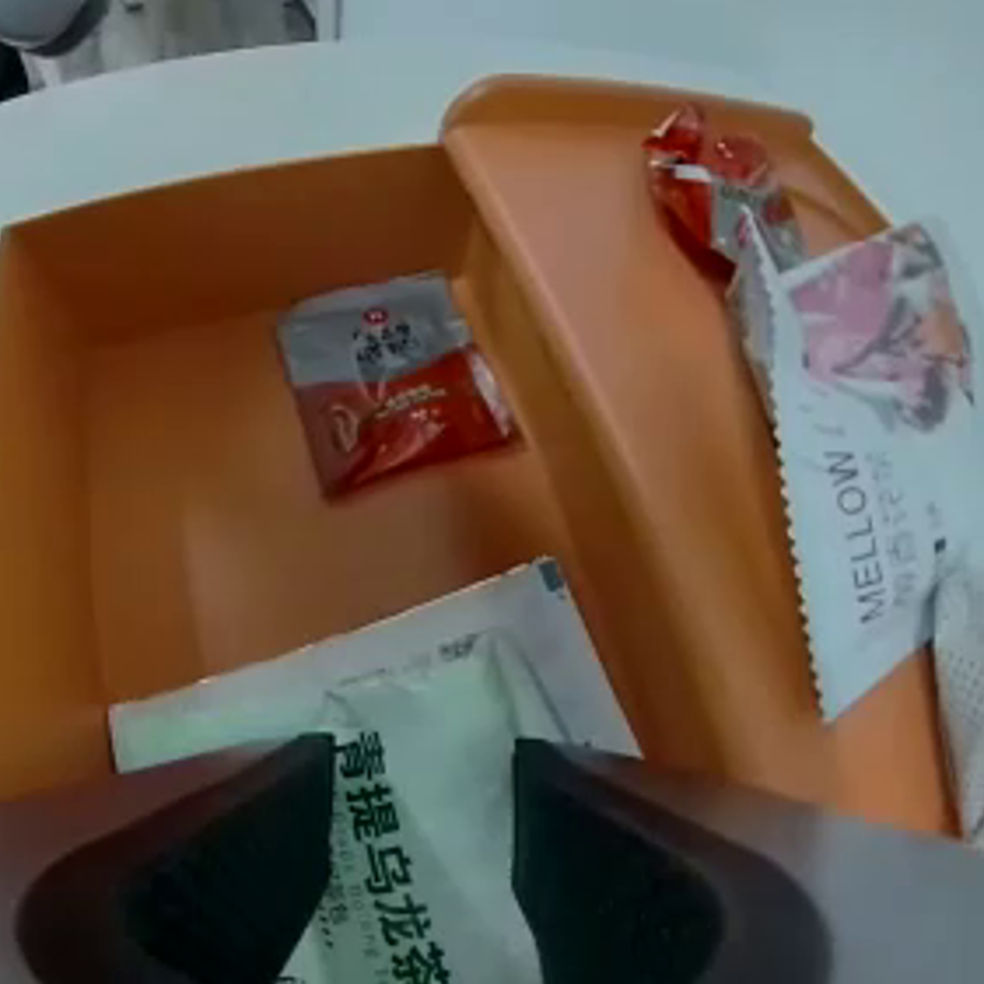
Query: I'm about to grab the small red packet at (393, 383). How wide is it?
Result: Close to 57 millimeters.
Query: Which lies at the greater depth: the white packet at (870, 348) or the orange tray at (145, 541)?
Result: That's the orange tray.
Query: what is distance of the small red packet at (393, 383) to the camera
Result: 158 millimeters, roughly.
